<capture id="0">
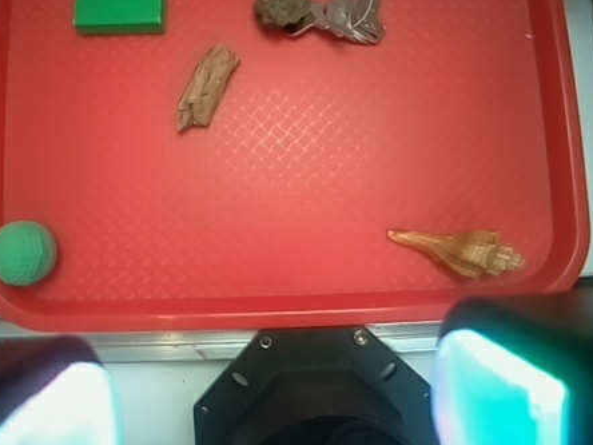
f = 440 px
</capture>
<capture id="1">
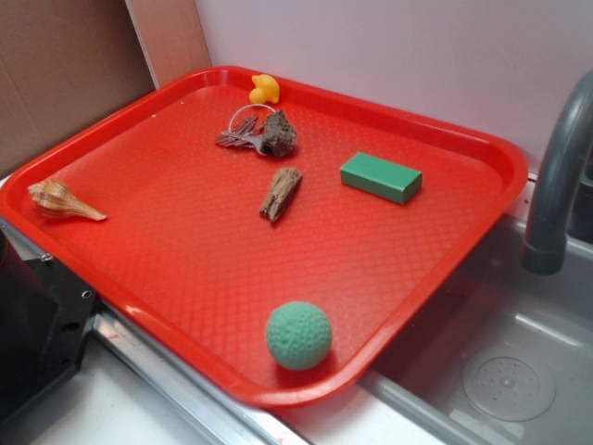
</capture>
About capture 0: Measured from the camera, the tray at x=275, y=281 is thirty-one centimetres away.
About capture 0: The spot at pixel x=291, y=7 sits thirty centimetres from the camera.
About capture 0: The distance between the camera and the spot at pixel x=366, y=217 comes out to thirty-one centimetres.
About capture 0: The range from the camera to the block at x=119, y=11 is thirty centimetres.
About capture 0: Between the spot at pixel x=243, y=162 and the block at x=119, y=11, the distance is fourteen centimetres.
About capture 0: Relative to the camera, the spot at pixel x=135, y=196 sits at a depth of thirty centimetres.
